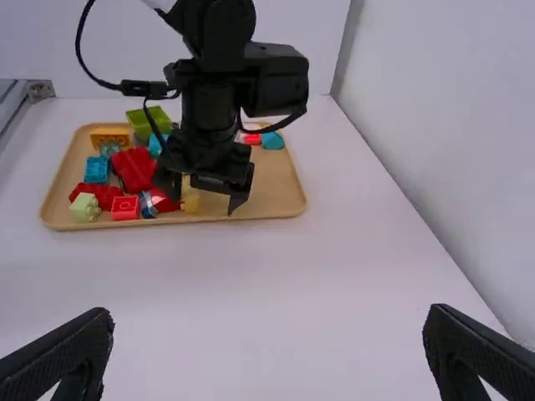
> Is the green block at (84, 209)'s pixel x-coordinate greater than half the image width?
No
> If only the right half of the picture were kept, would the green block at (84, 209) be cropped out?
Yes
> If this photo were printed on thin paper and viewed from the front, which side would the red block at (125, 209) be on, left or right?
Left
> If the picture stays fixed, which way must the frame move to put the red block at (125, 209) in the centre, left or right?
Left
